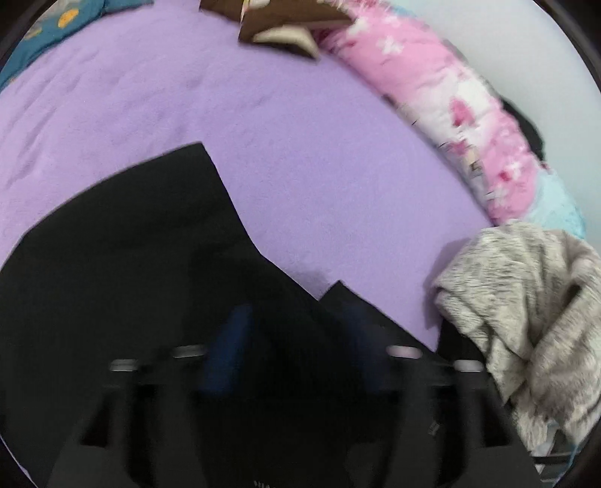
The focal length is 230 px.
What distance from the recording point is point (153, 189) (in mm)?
179

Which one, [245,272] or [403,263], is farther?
[403,263]

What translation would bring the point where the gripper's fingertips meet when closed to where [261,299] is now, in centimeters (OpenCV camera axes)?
(-2.2, -0.7, 1.6)

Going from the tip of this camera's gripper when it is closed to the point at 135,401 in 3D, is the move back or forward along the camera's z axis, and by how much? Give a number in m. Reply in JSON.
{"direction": "back", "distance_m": 0.082}

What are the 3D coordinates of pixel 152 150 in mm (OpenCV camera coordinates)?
(-147, -107, 190)

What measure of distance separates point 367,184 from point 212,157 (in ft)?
0.59

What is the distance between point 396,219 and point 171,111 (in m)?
0.31

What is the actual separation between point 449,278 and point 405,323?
69mm

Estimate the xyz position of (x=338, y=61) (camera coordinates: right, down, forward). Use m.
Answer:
(0.096, -0.420, 0.373)

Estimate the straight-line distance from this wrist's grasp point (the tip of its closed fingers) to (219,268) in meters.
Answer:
0.07

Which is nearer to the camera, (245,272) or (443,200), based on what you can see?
(245,272)

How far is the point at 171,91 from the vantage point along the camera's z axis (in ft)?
0.72

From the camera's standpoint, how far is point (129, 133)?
0.606 feet

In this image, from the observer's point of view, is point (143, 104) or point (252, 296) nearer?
point (252, 296)

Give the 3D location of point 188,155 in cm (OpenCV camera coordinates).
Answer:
(-10.7, -9.8, 20.1)

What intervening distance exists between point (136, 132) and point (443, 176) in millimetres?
485

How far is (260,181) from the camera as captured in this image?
22.0 cm

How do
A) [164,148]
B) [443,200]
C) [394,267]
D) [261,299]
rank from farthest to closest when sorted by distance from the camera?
1. [443,200]
2. [394,267]
3. [164,148]
4. [261,299]

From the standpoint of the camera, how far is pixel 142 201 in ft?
0.56

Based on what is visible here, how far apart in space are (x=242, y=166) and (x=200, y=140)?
0.06 m

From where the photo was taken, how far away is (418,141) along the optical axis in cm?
35.7

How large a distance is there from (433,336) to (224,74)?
45.5 cm

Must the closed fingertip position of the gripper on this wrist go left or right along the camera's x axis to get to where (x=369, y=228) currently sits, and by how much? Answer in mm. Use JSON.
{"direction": "right", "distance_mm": 81}

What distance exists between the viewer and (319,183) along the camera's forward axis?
0.24 metres

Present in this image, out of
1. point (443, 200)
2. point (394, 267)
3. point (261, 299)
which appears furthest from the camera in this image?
point (443, 200)

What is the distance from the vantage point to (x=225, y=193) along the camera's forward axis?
197 mm

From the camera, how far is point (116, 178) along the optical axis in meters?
0.17
